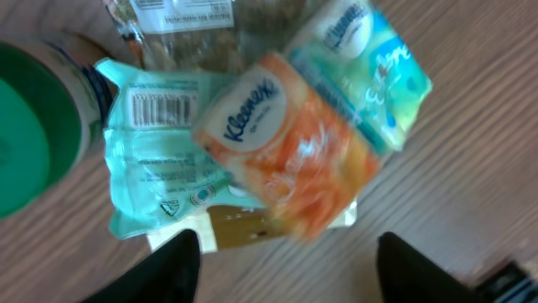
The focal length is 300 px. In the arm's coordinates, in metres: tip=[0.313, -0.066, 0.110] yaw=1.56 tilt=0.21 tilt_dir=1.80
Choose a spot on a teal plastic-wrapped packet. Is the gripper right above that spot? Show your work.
Teal plastic-wrapped packet: pixel (168, 180)
Going straight down, the gripper lands at: (275, 191)
Offset right in the image ≈ -0.046 m
Offset up in the image ≈ -0.001 m
Image right, in the arm's axes = (cos(yaw), sin(yaw)) = (cos(1.56), sin(1.56)) = (0.011, 1.000)
Image up, in the arm's axes = (-sin(yaw), cos(yaw)) = (-1.000, 0.011)
Move = offset right × image right + offset up × image up = -0.046 × (0.011, 1.000) + (-0.001) × (-1.000, 0.011) = (0.000, -0.046) m
New position = tip + move = (0.313, -0.066) + (0.000, -0.046) = (0.313, -0.112) m
Length of the move = √(0.000² + (-0.046)²) = 0.046 m
Lined up (within 0.02 m)? 0.046 ≥ 0.02, so no
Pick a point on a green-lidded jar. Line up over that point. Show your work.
Green-lidded jar: pixel (56, 93)
Going straight down, the gripper lands at: (275, 191)
Offset right in the image ≈ -0.079 m
Offset up in the image ≈ 0.042 m
Image right, in the arm's axes = (cos(yaw), sin(yaw)) = (cos(1.56), sin(1.56)) = (0.011, 1.000)
Image up, in the arm's axes = (-sin(yaw), cos(yaw)) = (-1.000, 0.011)
Move = offset right × image right + offset up × image up = -0.079 × (0.011, 1.000) + 0.042 × (-1.000, 0.011) = (-0.043, -0.079) m
New position = tip + move = (0.313, -0.066) + (-0.043, -0.079) = (0.270, -0.145) m
Length of the move = √((-0.043)² + (-0.079)²) = 0.090 m
Lined up before the move (within 0.02 m)? 0.090 ≥ 0.02, so no
